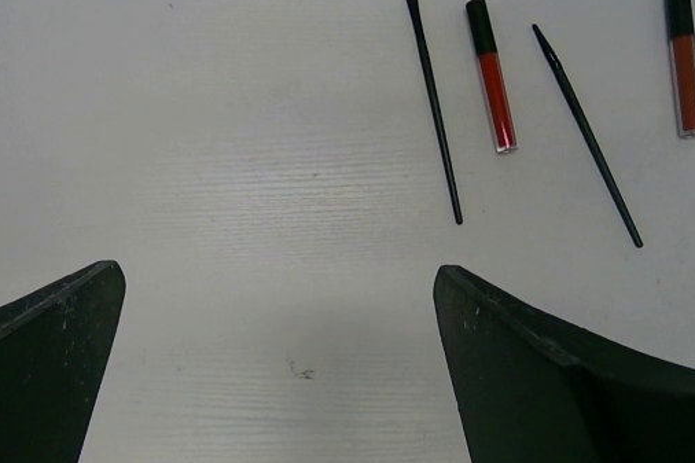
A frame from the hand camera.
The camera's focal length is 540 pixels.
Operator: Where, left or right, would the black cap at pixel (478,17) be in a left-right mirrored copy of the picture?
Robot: left
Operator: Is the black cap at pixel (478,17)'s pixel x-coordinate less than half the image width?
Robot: no
